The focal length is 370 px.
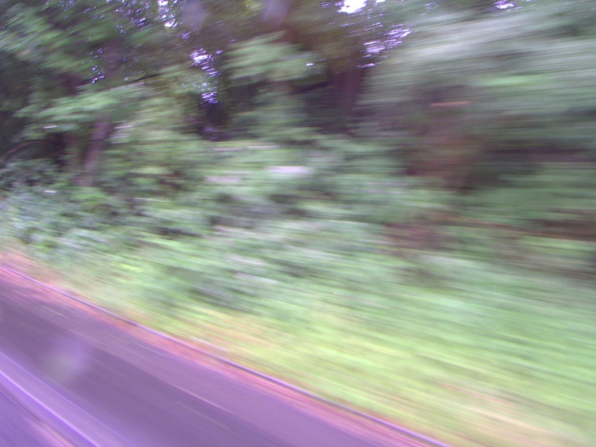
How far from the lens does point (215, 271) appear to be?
426 centimetres

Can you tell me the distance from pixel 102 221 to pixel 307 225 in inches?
159

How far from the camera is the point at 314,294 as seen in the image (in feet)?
14.6

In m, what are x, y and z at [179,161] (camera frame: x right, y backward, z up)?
(-2.09, -6.43, 1.05)

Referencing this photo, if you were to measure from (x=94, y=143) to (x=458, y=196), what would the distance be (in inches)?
279

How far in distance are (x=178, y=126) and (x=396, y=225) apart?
4.65 m

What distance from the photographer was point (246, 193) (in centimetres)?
462

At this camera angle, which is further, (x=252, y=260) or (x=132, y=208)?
(x=132, y=208)

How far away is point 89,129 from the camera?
7191 millimetres

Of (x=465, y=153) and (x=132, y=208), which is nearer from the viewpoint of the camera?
(x=465, y=153)

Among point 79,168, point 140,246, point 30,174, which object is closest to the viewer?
point 140,246

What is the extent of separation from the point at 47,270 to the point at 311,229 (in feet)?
13.7

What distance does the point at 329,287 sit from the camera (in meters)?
4.55

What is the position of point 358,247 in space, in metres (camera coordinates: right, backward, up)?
(0.78, -4.83, -0.31)

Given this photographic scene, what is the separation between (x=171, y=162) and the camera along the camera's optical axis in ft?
20.9

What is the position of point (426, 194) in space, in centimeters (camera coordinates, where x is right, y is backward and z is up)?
(172, -500, 37)

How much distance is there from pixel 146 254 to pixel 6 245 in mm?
3220

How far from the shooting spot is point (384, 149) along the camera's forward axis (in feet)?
17.0

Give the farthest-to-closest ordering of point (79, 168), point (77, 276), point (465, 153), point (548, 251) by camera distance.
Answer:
1. point (79, 168)
2. point (77, 276)
3. point (465, 153)
4. point (548, 251)

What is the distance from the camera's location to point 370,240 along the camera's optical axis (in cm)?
499

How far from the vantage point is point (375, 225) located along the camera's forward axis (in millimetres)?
5142

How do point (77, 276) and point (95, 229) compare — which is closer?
point (77, 276)

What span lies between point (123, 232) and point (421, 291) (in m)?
5.03
